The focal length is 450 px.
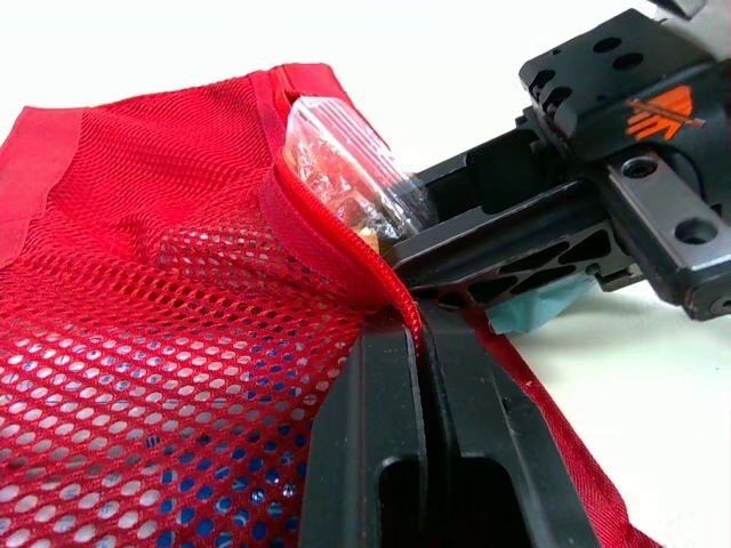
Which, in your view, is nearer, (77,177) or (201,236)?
(201,236)

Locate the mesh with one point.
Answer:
[173, 458]

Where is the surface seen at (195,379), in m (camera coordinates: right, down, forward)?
(-0.040, 0.025, 0.104)

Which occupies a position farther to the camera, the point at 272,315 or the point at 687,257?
the point at 272,315

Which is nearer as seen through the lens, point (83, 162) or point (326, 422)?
point (326, 422)

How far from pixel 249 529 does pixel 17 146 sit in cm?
21.5

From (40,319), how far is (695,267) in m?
0.15

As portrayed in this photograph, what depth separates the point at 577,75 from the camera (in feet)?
0.33

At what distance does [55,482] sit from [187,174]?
124 mm

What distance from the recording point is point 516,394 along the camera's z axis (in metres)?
0.07

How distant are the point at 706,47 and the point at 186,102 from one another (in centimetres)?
20.7

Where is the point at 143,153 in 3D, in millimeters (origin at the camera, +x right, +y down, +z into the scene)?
(-96, -52, 192)

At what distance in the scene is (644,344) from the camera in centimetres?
13.7

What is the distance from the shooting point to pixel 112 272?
0.14 meters

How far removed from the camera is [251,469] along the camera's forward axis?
87 mm

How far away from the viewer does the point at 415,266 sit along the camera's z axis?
0.10 meters

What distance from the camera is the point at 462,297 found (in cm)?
10.7

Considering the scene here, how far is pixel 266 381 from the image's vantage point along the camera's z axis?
10.1cm
